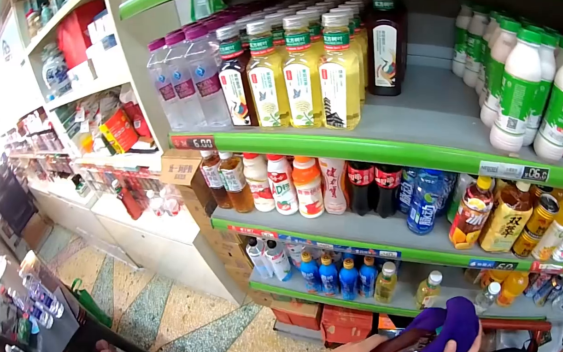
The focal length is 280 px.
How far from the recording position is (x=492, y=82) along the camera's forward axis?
0.373 m

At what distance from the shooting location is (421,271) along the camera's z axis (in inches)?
30.81

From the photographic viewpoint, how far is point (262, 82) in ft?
1.528

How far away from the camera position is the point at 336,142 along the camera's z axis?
1.636 feet

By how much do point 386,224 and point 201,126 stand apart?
48.8cm

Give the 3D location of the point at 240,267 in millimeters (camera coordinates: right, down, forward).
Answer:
(-200, 419, 1268)

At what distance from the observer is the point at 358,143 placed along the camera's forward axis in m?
0.481

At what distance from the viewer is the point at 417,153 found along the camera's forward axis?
1.454 feet

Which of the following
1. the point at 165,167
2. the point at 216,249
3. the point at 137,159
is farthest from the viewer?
the point at 216,249

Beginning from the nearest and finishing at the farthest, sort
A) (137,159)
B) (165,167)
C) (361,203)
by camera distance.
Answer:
(361,203) → (165,167) → (137,159)

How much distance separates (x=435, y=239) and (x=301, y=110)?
1.433 feet

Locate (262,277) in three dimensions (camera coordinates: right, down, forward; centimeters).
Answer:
(-7.8, 37.1, 100.2)

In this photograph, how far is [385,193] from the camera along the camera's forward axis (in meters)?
0.630

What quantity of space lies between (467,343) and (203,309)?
59.68 inches

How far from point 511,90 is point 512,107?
0.093ft

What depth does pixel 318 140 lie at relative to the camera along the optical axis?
0.508 m

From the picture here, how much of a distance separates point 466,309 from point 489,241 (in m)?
0.262

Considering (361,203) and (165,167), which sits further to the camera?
(165,167)

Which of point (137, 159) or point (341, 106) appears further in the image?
point (137, 159)

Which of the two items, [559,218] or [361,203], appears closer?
[559,218]

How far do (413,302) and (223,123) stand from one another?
787mm

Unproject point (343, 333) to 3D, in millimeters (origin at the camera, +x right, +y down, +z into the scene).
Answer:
(238, 648, 1016)

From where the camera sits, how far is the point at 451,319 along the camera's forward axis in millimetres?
316
